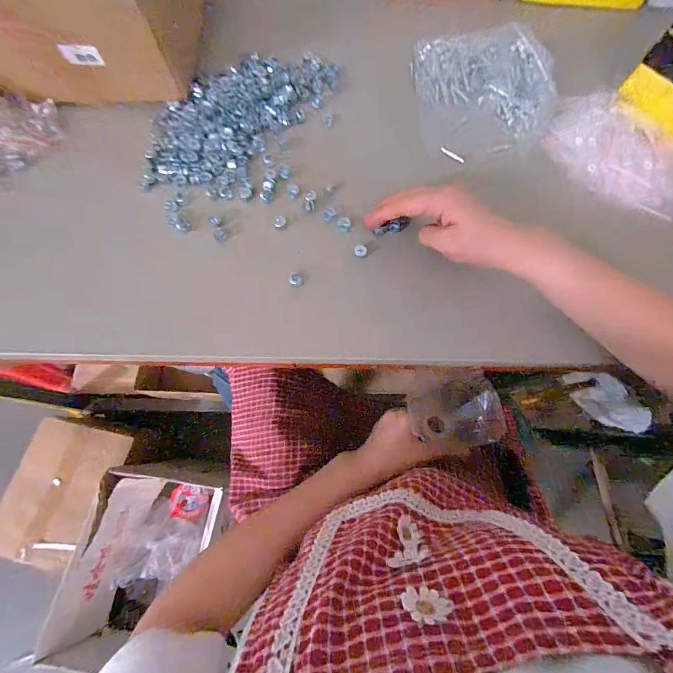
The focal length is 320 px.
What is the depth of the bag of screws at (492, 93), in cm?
44.6
